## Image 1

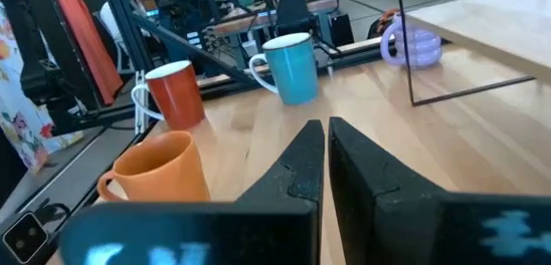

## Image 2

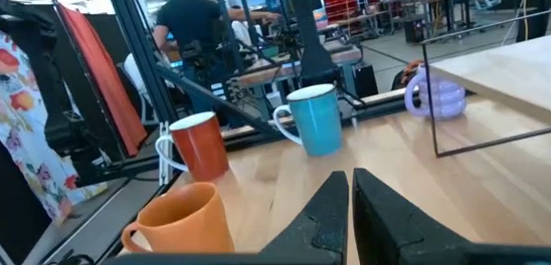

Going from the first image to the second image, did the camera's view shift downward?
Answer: no
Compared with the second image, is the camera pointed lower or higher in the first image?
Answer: lower
